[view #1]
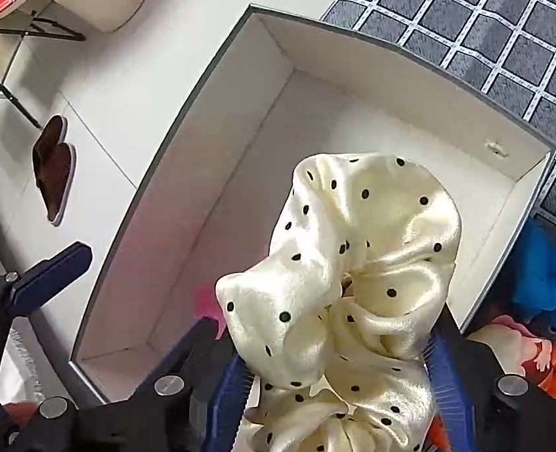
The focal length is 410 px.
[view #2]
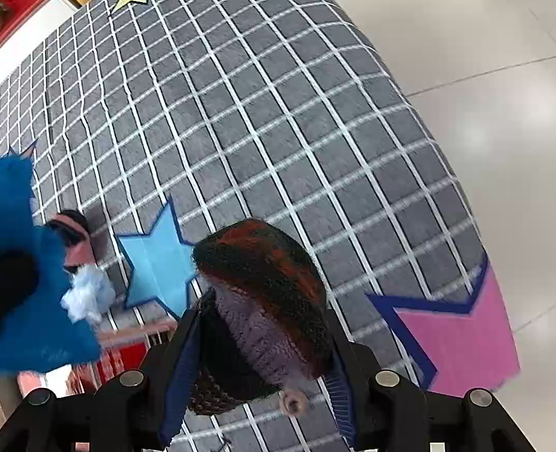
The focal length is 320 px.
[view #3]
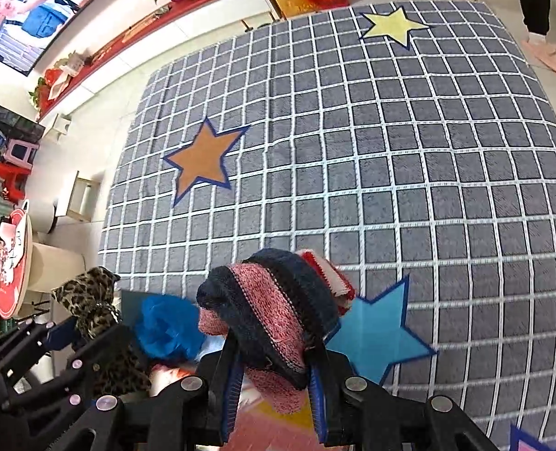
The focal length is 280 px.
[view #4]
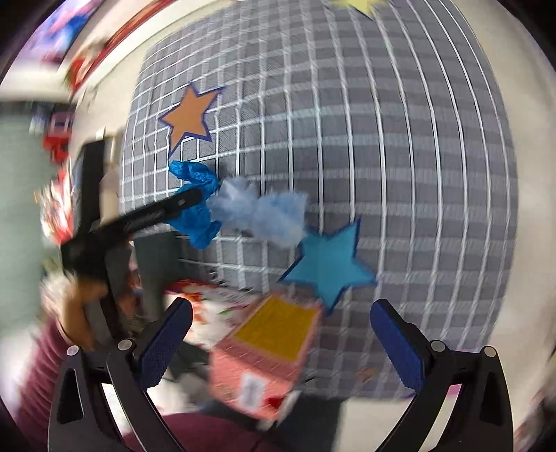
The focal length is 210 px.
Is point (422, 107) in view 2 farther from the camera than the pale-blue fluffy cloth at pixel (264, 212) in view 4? yep
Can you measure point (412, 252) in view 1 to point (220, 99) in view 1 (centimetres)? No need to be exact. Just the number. 20
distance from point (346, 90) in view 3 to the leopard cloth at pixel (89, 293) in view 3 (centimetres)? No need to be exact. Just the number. 38
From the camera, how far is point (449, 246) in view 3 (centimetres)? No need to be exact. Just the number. 25
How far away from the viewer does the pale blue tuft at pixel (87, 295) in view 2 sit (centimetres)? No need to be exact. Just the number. 28
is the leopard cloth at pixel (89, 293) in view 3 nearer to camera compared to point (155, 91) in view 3 yep
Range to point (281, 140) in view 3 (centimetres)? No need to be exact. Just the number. 37
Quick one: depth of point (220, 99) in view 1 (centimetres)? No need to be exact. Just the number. 26
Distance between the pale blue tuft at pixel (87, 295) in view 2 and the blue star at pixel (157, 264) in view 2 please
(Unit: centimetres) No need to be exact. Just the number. 8
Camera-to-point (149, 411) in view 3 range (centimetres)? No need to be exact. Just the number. 6
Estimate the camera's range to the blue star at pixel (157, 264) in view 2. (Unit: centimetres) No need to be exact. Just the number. 32
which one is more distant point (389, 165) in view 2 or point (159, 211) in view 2 point (159, 211) in view 2
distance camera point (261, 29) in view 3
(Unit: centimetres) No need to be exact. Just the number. 46
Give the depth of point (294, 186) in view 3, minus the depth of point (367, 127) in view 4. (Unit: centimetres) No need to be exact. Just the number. 11
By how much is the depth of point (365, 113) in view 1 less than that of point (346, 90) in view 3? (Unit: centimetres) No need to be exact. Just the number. 6
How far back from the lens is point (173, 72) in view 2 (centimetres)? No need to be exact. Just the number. 35
